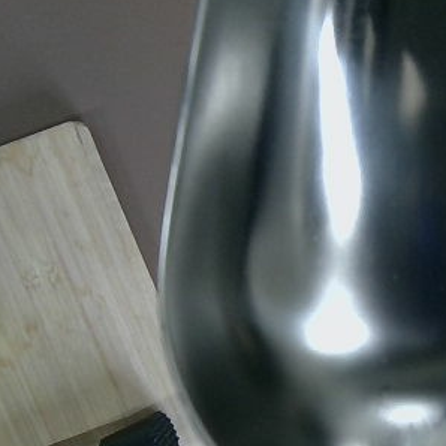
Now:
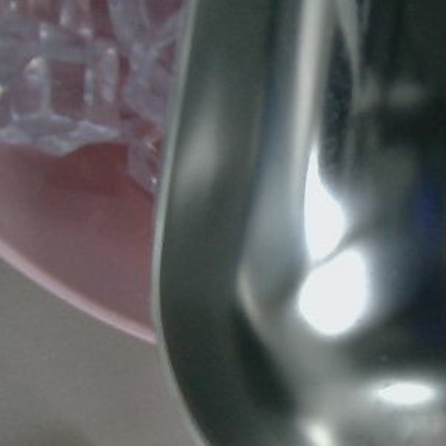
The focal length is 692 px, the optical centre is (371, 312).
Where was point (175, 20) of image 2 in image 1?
out of view
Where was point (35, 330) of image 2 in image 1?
out of view
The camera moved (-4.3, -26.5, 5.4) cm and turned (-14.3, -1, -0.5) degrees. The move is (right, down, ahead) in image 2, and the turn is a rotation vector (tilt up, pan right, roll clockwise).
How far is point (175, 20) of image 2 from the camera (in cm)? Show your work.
Same point in image 1: out of view, so can't triangulate
Depth by eye ≈ 15.6 cm
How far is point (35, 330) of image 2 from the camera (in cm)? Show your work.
Same point in image 1: out of view, so can't triangulate
Depth by eye ≈ 26.5 cm
